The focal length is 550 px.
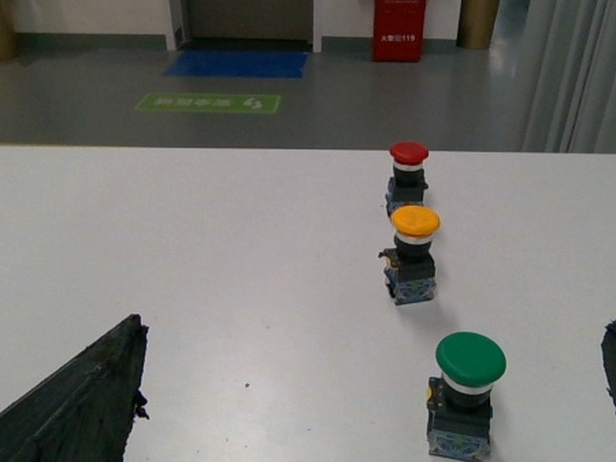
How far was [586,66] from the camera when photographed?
56.20 inches

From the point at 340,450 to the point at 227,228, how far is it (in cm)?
26.9

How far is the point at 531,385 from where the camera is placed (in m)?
0.378

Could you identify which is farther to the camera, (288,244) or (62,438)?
(288,244)

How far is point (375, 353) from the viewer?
1.335 ft

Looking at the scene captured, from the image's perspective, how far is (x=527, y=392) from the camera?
373mm

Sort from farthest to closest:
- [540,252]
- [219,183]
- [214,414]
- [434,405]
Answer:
1. [219,183]
2. [540,252]
3. [214,414]
4. [434,405]

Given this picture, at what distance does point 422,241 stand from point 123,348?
34.1cm

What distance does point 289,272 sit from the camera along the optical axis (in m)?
0.489

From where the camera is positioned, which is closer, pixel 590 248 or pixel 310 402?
pixel 310 402

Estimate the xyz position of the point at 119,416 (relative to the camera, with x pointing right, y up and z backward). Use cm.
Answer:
(-3.1, -3.0, -9.0)

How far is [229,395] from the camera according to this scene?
375mm

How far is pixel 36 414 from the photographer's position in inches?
2.90

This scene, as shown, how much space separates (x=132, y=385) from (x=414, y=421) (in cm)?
29.5

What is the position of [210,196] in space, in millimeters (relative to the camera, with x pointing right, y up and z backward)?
(-107, 38, -600)

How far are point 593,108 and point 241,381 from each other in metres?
1.336

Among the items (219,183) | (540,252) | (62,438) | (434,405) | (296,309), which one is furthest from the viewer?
(219,183)

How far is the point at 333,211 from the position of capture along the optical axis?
0.572 metres

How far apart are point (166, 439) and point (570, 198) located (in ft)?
1.589

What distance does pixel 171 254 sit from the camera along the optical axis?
0.513 meters

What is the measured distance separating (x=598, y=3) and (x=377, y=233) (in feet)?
3.988

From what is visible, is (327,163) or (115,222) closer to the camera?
(115,222)

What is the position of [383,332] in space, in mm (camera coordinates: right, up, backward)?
(59, -79, -426)
